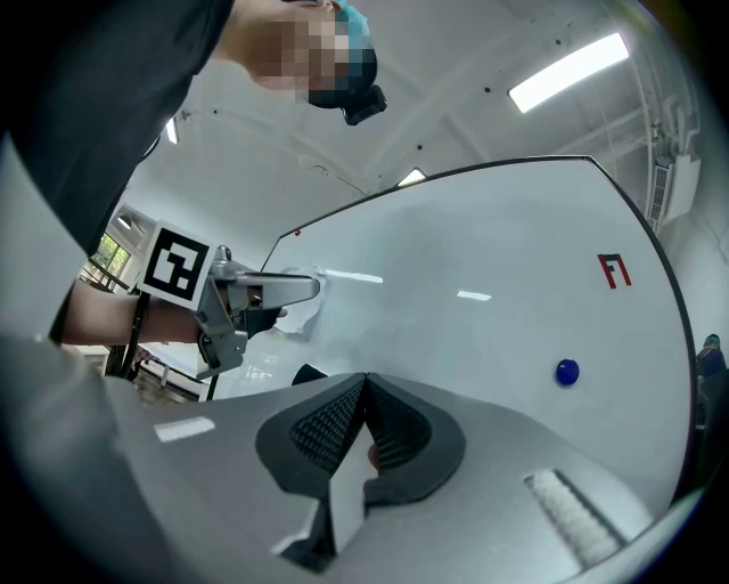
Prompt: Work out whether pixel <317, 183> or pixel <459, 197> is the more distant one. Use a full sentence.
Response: Of pixel <317, 183> and pixel <459, 197>, the one with the larger depth is pixel <317, 183>.

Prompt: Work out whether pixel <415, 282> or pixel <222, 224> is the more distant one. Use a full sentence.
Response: Of pixel <415, 282> and pixel <222, 224>, the one with the larger depth is pixel <222, 224>.

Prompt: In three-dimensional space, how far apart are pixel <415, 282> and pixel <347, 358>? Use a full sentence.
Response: The estimated distance from pixel <347, 358> to pixel <415, 282> is 171 mm.

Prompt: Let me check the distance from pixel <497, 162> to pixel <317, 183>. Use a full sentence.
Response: The straight-line distance between pixel <497, 162> and pixel <317, 183> is 2321 mm.

